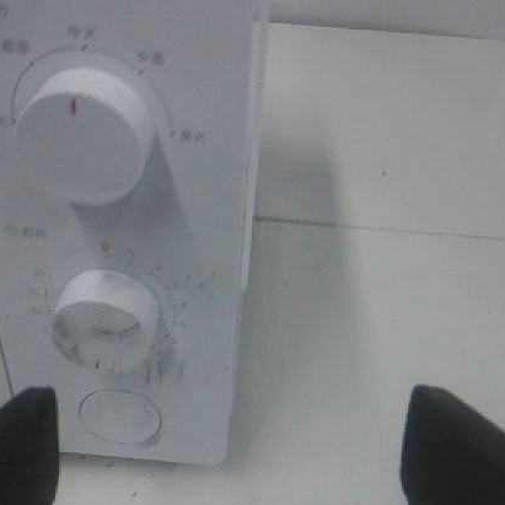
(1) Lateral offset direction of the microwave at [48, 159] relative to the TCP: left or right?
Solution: left
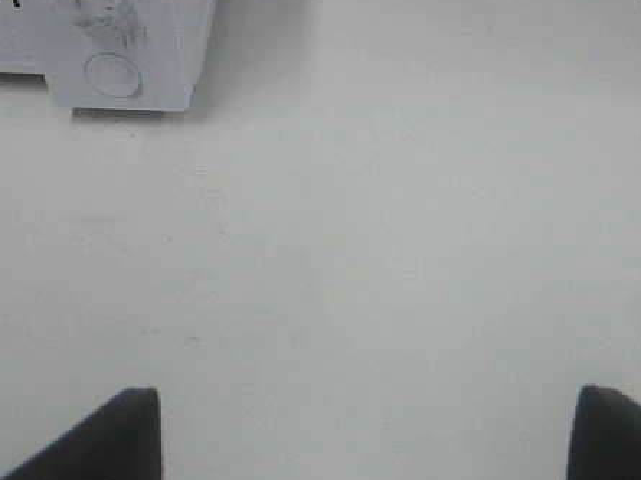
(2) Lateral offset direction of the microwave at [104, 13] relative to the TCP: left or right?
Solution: left
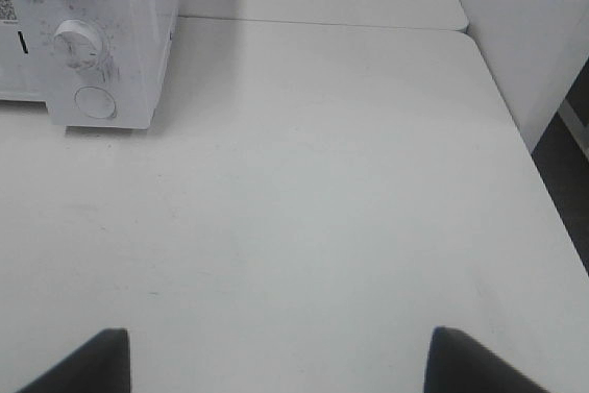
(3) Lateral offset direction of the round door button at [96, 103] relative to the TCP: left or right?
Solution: left
